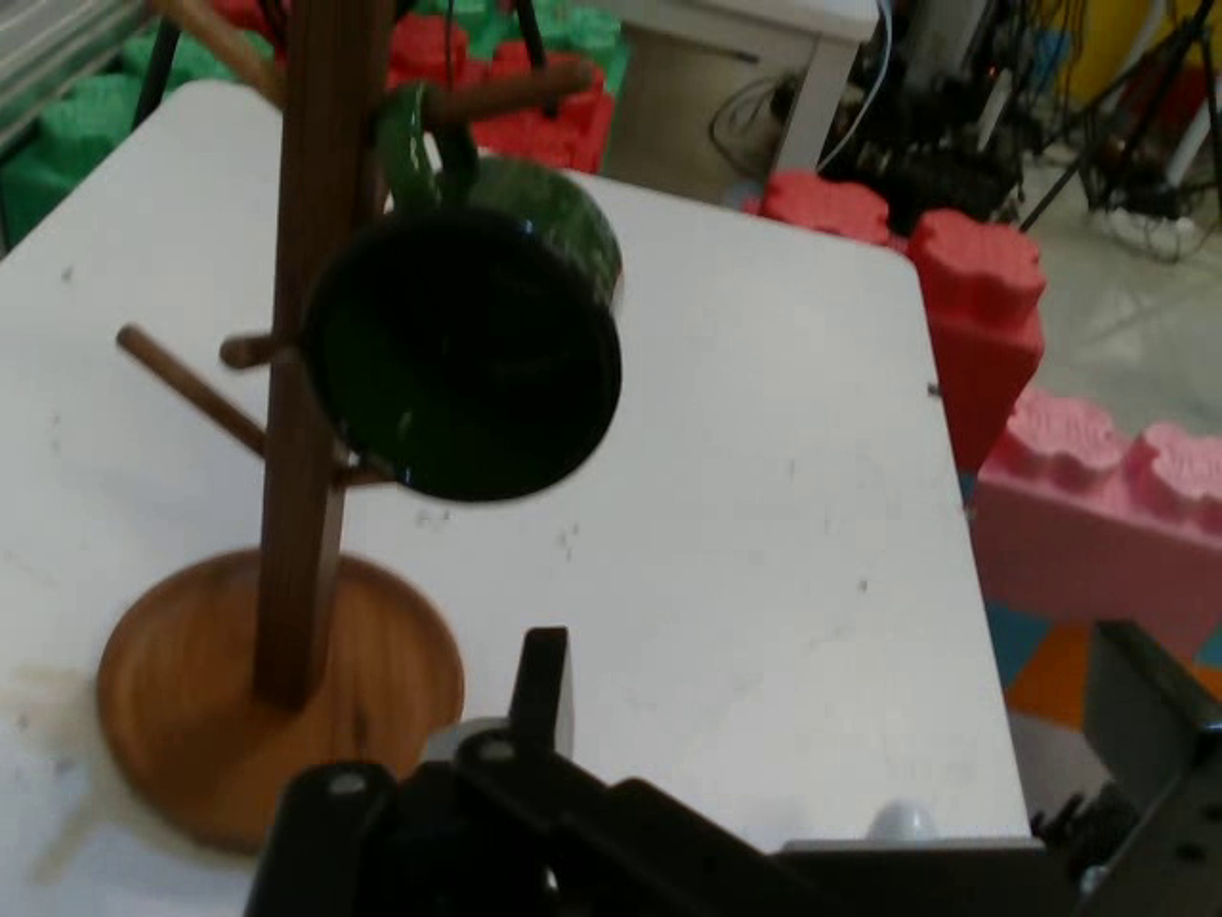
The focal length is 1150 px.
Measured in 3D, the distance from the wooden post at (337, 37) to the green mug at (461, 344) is 0.12 m.
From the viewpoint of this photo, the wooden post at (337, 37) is 0.30 m away.
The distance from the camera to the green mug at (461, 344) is 0.39 m.
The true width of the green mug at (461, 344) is 0.08 m.
